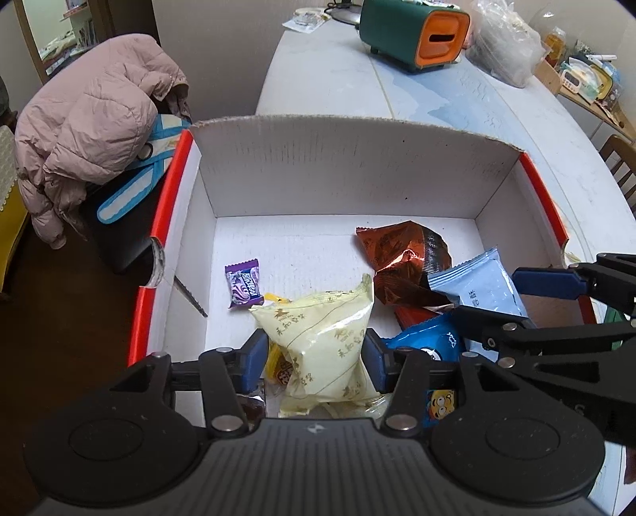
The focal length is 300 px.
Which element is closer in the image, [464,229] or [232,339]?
[232,339]

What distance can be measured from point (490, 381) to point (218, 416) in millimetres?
80

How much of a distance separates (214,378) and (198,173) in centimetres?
17.6

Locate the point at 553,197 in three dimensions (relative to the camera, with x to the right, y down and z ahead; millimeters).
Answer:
(354, -100, 329)

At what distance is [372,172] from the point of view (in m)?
0.231

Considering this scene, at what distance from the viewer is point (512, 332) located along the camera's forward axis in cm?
10.4

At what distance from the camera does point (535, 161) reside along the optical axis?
363 millimetres

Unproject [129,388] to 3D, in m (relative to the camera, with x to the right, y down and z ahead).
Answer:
(-0.058, 0.039, 0.074)

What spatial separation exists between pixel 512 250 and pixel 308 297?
0.197m

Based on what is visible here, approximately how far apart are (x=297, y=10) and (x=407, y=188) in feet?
2.380

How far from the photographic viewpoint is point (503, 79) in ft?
1.636

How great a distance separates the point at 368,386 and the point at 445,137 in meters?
0.186

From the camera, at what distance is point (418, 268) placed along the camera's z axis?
0.187 meters

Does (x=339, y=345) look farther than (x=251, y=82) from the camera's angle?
No

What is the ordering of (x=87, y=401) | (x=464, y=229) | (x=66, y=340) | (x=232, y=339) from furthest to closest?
(x=66, y=340) → (x=464, y=229) → (x=232, y=339) → (x=87, y=401)

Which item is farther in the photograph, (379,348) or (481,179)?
(481,179)

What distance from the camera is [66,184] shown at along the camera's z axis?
53.5cm

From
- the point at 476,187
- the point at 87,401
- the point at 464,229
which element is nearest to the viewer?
the point at 87,401

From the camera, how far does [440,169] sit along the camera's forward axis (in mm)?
227

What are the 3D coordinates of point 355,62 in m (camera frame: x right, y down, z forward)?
(0.074, -0.367, 0.446)

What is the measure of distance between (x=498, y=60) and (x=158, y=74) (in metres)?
0.871

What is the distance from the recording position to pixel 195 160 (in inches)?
7.24

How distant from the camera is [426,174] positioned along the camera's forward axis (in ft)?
0.765
